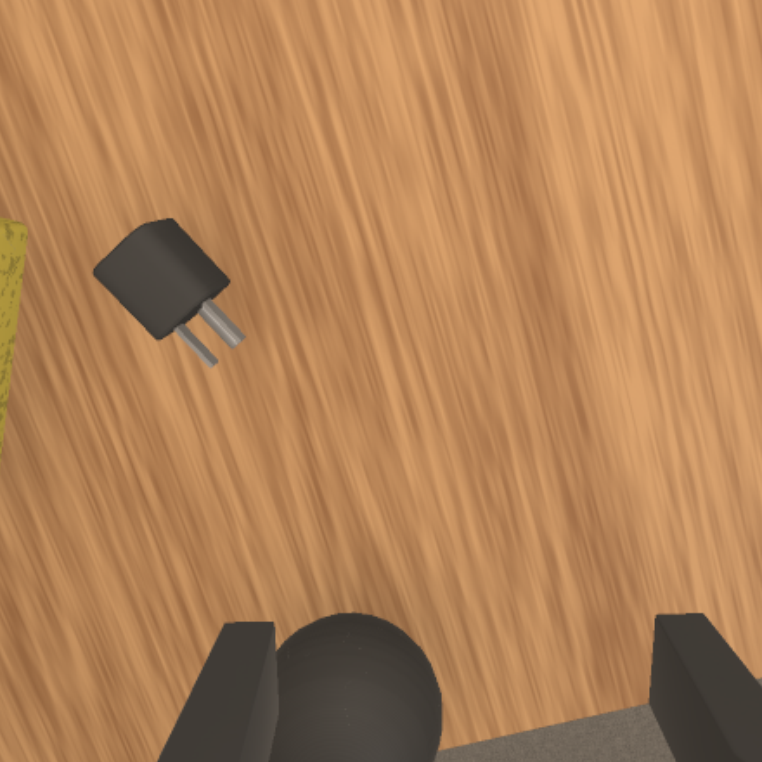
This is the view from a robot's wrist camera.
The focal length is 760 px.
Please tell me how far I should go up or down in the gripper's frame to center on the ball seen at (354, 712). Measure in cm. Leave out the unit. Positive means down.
9.4
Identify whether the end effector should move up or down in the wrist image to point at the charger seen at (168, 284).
up
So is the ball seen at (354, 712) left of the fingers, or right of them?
left
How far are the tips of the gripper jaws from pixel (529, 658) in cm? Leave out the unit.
20.1
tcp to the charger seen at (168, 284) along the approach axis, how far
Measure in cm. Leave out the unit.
13.2
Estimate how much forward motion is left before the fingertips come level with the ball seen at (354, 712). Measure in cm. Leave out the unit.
10.3
